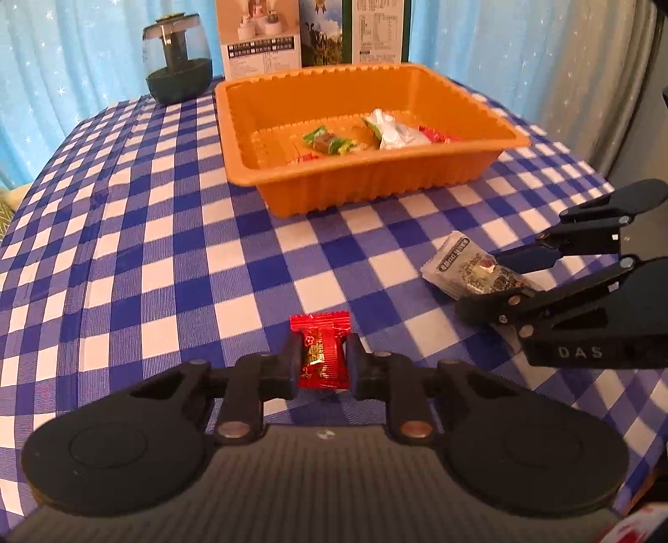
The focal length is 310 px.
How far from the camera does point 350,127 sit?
35.0cm

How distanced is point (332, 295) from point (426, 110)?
29.3cm

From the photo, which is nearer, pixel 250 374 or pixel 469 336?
pixel 250 374

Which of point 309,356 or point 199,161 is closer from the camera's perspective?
point 309,356

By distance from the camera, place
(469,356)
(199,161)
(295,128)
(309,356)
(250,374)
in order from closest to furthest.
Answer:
(250,374) < (309,356) < (469,356) < (199,161) < (295,128)

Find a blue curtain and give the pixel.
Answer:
(62, 62)

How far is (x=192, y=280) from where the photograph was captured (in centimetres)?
21.3

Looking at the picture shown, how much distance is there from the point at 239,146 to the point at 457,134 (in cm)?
24.6

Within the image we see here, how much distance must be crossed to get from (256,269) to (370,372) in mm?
143

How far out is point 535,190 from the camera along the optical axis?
28.8 cm

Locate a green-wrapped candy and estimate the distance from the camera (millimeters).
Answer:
(329, 141), 302 millimeters

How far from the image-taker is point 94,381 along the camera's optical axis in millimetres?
156

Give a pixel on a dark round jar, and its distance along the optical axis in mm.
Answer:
(178, 58), 421 mm

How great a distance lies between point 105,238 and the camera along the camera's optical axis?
241mm

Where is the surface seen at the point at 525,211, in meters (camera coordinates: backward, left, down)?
(-0.262, -0.200, -0.052)

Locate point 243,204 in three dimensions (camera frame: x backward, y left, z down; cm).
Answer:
(-26.5, 7.3, -5.3)

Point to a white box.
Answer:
[261, 37]

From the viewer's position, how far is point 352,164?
0.197 m

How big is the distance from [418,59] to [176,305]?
2.931 feet

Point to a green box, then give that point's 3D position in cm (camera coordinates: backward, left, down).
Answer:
[368,31], at (-37.6, -6.5, -35.6)

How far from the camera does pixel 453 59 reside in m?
0.695

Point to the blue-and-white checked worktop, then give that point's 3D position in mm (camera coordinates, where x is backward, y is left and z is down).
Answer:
(158, 259), at (-225, 134, -4)

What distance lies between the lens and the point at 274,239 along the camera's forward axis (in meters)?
0.237
